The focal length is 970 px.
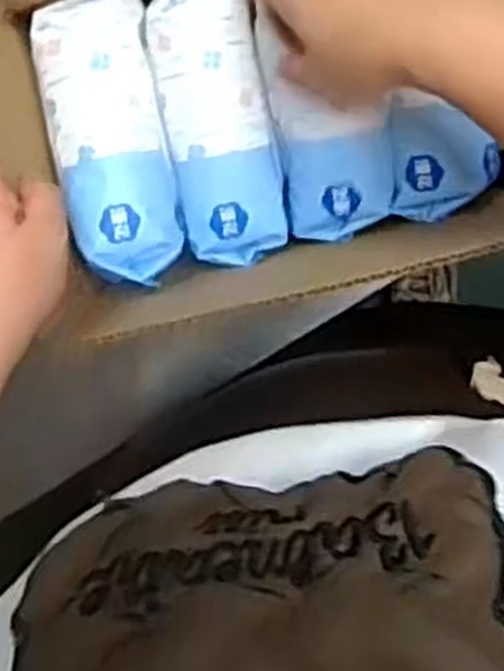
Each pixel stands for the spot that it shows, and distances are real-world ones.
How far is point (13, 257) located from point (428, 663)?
25.7 centimetres

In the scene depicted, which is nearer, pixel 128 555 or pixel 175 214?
pixel 128 555

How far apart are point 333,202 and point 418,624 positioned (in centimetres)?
31.6

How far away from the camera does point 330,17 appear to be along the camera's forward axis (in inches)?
16.16

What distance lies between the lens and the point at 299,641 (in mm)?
256

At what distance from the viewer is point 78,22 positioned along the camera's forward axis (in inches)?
20.04

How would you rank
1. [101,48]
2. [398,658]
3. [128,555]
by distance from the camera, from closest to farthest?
[398,658] < [128,555] < [101,48]

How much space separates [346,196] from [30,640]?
0.320m

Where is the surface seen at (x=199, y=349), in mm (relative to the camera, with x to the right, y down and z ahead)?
(-34, 8, 634)

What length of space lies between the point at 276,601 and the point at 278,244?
30.8cm

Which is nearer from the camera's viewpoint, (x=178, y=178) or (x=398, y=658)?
(x=398, y=658)

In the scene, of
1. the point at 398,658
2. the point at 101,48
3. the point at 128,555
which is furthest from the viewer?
the point at 101,48

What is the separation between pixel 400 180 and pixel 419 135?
28 millimetres

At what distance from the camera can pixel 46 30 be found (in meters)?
0.516

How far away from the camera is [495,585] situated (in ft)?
0.835

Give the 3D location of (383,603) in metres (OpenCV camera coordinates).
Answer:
(0.033, 0.068, 0.255)

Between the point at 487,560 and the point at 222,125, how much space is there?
32.5 cm

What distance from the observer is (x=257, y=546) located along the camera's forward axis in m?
0.283

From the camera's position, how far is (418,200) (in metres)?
0.530

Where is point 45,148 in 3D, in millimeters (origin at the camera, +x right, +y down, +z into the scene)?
(-115, -104, 531)

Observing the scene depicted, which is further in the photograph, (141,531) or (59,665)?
(141,531)

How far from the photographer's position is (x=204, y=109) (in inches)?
20.51

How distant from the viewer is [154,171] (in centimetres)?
52.8
